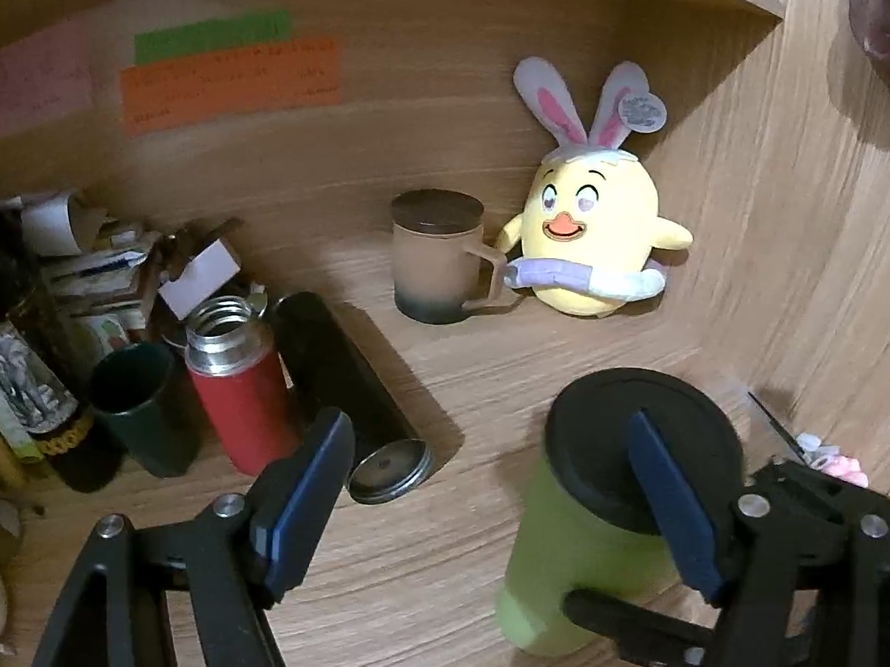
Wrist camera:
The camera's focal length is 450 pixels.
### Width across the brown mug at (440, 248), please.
The brown mug at (440, 248): about 9.3 cm.

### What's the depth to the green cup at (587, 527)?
11.0 cm, roughly.

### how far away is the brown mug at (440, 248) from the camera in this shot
It's 40.8 cm away.

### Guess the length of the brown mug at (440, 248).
close to 13.7 cm

